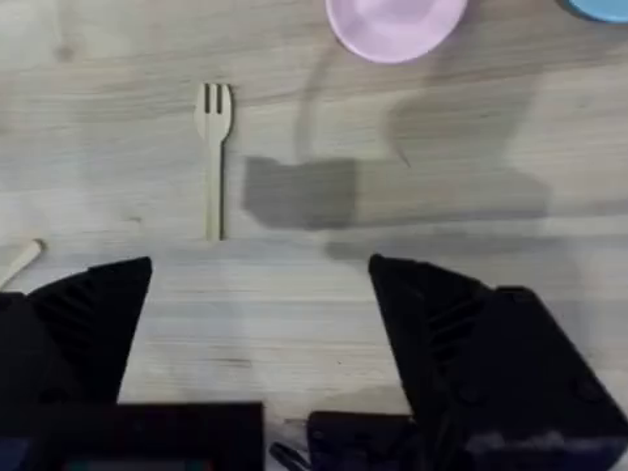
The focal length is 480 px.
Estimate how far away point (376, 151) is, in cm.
30.9
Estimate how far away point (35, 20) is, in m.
0.34
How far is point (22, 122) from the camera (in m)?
0.37
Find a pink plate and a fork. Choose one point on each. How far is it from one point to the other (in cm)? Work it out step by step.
Pink plate: at (395, 24), depth: about 27.9 cm
Fork: at (212, 149), depth: about 33.5 cm
Difference in the image plane: about 12.9 cm
Depth difference = 33.5 - 27.9 = 5.6 cm
Distance = sqrt(difference in the image plane^2 + depth difference^2) = sqrt(12.9^2 + 5.6^2) = 14.1 cm
